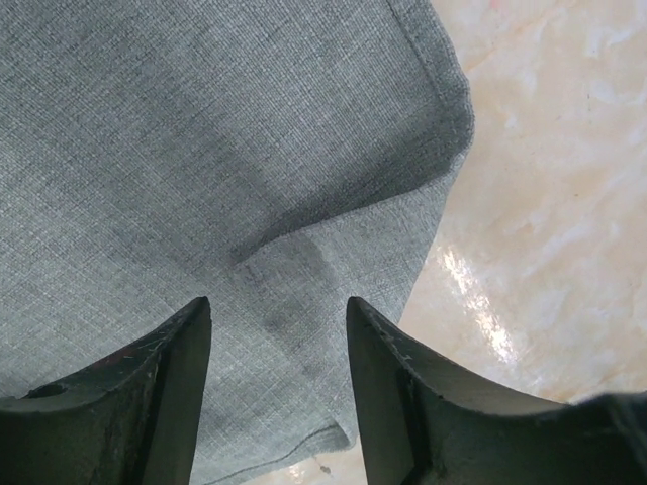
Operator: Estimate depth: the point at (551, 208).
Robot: 0.178 m.
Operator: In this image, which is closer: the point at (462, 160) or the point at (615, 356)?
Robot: The point at (462, 160).
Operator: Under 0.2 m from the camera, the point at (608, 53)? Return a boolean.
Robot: True
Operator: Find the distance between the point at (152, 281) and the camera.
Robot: 0.149 m.
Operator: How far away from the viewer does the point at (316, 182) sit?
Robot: 0.148 m.
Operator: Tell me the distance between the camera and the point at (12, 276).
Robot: 0.136 m.
